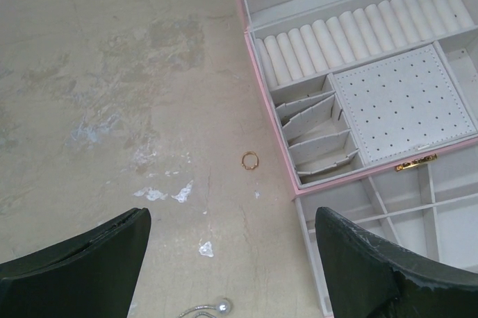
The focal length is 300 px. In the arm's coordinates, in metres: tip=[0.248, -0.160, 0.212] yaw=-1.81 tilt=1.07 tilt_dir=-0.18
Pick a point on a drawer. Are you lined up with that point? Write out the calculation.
Drawer: pixel (394, 82)
Spot straight below the gripper: (256, 227)
Offset right in the picture: about 0.136 m
Offset up in the picture: about 0.133 m
Picture right, in the arm's axes = (cos(yaw), sin(yaw)) = (cos(-1.81), sin(-1.81)) = (-0.237, -0.972)
Picture up, in the arm's axes = (-sin(yaw), cos(yaw)) = (0.972, -0.237)
Move = offset right * picture right + offset up * picture up = 0.136 * (-0.237, -0.972) + 0.133 * (0.972, -0.237) = (0.097, -0.164) m
Target = tip + move = (0.248, -0.160) + (0.097, -0.164) = (0.345, -0.324) m
Length of the move = sqrt(0.097^2 + (-0.164)^2) = 0.191 m
Lined up (within 0.02 m)? 0.191 >= 0.02, so no
